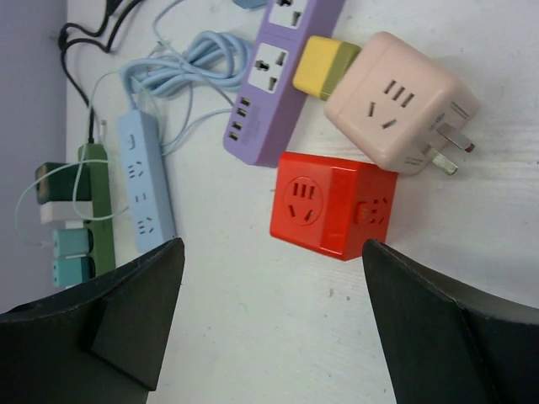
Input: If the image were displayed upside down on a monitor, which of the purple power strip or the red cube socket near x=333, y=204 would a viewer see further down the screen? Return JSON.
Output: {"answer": "the purple power strip"}
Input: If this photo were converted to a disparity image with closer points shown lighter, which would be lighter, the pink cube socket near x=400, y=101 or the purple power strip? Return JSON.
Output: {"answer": "the pink cube socket"}
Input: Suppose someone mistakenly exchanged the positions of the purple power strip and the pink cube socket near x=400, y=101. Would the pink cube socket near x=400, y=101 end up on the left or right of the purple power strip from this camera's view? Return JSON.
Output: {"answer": "left"}
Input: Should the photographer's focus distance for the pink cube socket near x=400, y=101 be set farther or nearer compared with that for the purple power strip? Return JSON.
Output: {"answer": "nearer"}
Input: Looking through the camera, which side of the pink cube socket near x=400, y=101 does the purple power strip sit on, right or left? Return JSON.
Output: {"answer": "left"}
